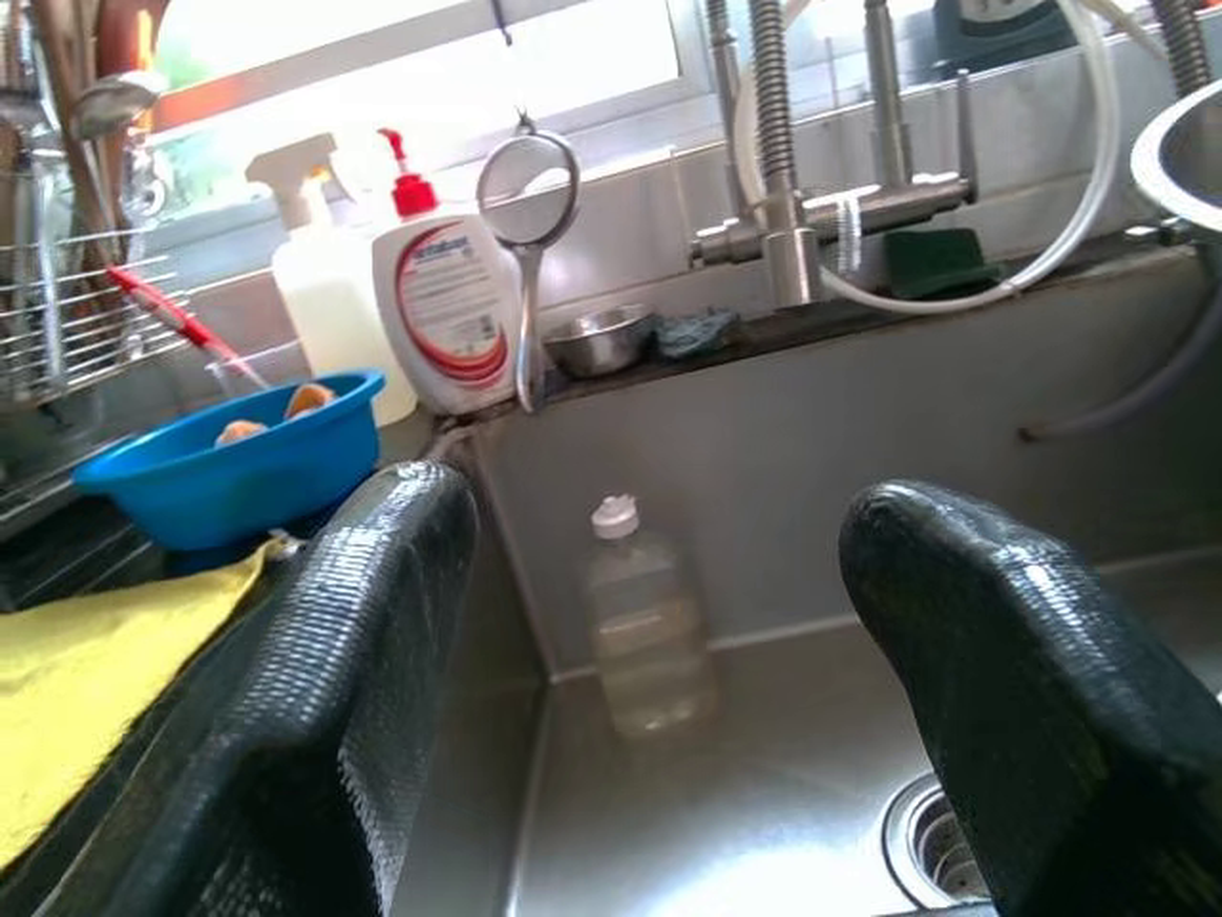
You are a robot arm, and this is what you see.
Width across the bottle at column 646, row 629, please. 73 mm
Which one's nearer, the bottle at column 646, row 629 or the drain at column 930, row 860? The drain
